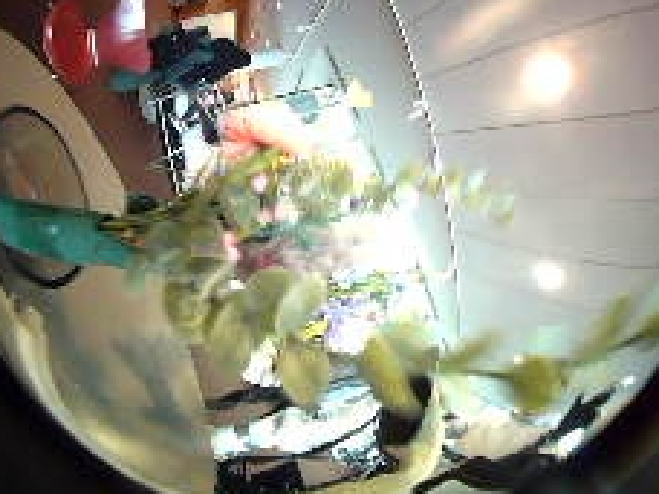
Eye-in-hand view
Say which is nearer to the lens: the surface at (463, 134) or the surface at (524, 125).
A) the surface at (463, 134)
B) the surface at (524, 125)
B)

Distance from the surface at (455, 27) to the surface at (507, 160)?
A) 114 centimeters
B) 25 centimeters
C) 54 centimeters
A)

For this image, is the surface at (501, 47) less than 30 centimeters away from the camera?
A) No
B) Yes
A)

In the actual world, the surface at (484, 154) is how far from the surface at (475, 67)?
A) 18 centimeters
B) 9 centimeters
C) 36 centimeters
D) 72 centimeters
D)

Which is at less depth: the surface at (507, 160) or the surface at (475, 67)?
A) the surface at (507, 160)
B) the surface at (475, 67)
B)

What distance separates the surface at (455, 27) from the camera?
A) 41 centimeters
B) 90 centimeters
B)

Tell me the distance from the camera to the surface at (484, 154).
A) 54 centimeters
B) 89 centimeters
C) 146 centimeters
C)

